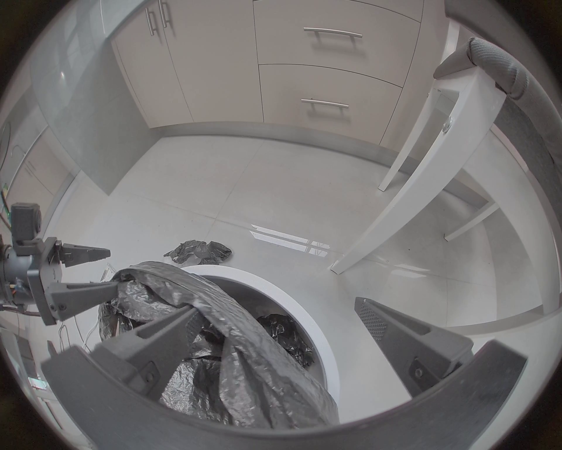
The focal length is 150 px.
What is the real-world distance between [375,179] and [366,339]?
551 mm

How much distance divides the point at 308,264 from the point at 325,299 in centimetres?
10.0

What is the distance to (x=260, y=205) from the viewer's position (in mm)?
477

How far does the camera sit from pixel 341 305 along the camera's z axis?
333 mm

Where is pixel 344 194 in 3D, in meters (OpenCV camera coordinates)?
(0.217, -0.108, 0.494)

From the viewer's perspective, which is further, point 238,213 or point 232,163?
point 232,163

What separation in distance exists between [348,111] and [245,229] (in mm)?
511

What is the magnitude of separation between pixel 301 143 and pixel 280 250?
50.4 cm

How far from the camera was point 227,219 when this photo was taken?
0.455 metres

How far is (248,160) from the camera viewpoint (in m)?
0.589

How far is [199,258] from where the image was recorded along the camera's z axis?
0.350 m

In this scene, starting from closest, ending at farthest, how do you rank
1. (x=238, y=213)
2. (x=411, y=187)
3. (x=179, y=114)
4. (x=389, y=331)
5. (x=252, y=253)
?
(x=389, y=331), (x=411, y=187), (x=252, y=253), (x=238, y=213), (x=179, y=114)

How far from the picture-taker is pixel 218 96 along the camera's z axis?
0.462 m

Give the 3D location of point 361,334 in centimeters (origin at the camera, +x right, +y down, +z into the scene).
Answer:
(19.7, 26.4, 29.4)

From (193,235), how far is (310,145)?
1.963 ft

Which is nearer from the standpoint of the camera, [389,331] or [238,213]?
[389,331]

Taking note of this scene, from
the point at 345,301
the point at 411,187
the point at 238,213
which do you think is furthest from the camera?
the point at 238,213

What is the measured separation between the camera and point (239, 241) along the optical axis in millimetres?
420

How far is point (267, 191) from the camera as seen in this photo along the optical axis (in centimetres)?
50.5

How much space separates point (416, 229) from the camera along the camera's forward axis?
1.384 ft

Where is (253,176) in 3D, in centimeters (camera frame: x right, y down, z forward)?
(-10.3, -18.1, 54.0)

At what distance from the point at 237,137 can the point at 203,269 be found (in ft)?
2.440

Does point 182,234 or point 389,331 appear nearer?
point 389,331
